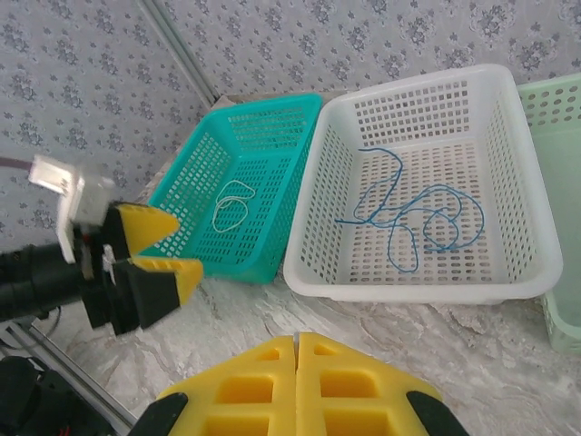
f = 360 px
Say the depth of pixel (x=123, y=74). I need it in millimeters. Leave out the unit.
824
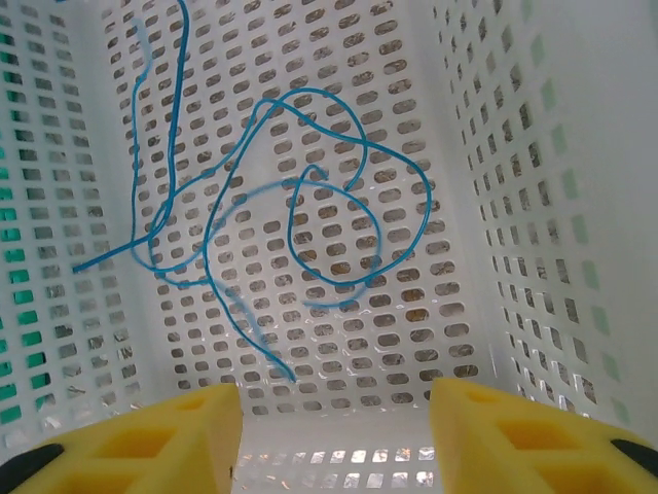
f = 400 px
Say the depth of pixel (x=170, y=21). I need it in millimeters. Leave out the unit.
224
